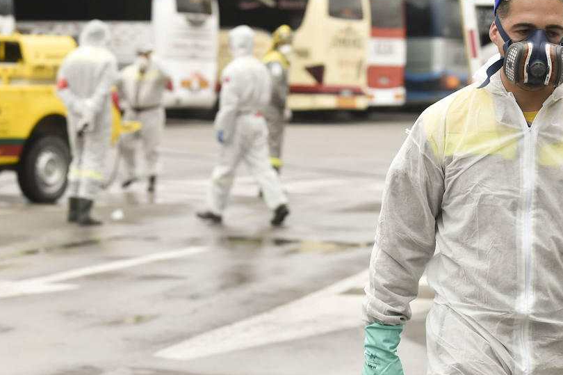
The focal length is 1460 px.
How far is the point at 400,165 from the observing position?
12.2 feet

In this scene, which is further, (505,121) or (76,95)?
(76,95)

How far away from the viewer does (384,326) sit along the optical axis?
12.3ft

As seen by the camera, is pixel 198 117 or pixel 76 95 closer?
pixel 76 95

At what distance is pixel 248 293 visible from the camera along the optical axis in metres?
9.93

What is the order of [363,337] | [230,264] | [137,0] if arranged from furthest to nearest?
[137,0] > [230,264] > [363,337]

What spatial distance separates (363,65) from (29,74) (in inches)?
803

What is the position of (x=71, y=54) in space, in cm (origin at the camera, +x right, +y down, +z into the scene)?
(-199, -126, 1386)

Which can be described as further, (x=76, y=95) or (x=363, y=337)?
(x=76, y=95)

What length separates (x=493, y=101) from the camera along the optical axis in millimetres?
3693

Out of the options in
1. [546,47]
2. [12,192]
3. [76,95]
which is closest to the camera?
[546,47]

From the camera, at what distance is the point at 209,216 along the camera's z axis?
14.2 meters

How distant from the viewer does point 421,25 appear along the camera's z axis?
40476mm

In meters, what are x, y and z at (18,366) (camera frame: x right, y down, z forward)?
(-1.34, 0.91, 7.46)

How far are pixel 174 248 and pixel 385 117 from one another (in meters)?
27.9

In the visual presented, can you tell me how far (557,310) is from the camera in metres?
3.59

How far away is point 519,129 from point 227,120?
10.4 m

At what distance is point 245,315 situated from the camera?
9076mm

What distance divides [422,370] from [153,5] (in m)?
25.8

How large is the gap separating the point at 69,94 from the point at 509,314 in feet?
34.6

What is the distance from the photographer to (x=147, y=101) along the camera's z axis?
18160 millimetres

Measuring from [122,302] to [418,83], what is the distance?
31.6 metres

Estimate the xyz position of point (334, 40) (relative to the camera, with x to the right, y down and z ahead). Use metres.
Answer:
(1.28, -3.55, 35.10)
